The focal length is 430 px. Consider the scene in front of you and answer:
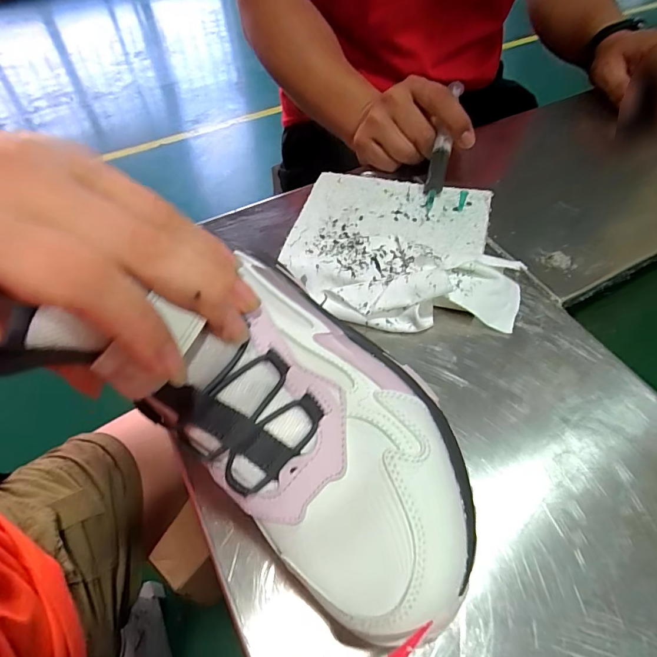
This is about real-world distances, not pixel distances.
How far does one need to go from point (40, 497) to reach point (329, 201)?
1.279 feet

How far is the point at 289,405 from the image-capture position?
7.06 inches

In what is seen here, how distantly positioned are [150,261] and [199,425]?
69 millimetres

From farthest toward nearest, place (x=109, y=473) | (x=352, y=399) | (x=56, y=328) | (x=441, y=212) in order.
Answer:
(x=109, y=473)
(x=441, y=212)
(x=352, y=399)
(x=56, y=328)

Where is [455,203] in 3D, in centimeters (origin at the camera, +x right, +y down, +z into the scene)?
(11.3, -11.0, 37.6)

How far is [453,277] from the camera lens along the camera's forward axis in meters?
0.327

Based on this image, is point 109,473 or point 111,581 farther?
point 109,473

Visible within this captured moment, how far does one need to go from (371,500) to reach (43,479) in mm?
413

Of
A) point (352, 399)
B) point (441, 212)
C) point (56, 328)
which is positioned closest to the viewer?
point (56, 328)

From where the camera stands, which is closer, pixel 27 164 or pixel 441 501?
pixel 27 164

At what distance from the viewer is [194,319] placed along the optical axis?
16.0 cm

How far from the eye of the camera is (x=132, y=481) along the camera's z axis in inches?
18.93

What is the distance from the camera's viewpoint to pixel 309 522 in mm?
176

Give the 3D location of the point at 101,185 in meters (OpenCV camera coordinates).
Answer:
(-0.079, -0.050, 0.149)

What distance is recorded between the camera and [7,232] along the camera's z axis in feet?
0.420

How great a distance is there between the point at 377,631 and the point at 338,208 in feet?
1.024

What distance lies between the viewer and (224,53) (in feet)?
7.857

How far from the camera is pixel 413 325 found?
1.031 ft

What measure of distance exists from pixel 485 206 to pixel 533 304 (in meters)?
0.105

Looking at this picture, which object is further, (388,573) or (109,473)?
(109,473)

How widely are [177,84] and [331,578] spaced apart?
2.576 metres

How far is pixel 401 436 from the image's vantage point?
0.608ft

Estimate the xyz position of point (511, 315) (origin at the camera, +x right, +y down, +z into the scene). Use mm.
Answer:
(136, -10, 317)
